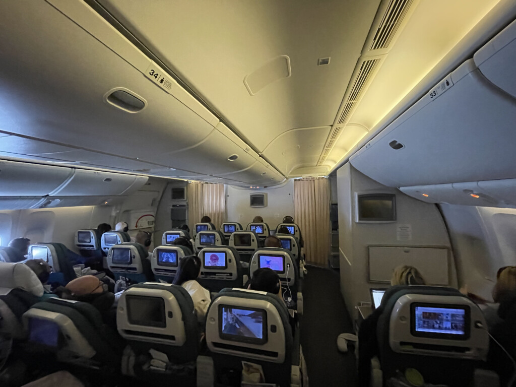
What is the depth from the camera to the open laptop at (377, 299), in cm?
264.8
